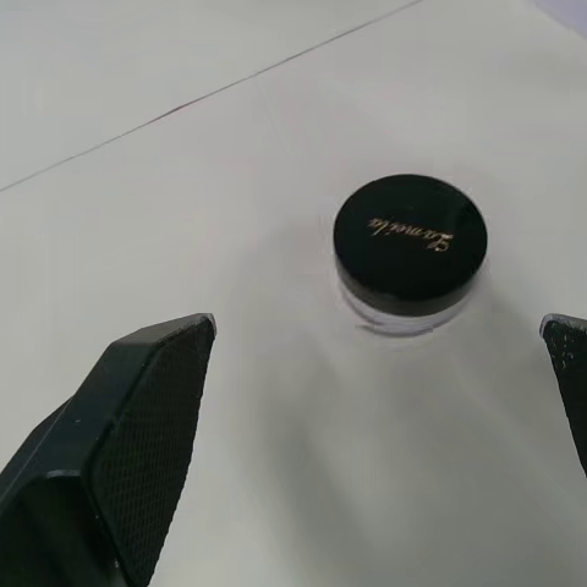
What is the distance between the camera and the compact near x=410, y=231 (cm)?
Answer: About 16.0 cm.
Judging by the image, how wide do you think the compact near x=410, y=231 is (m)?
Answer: The compact near x=410, y=231: about 0.048 m.
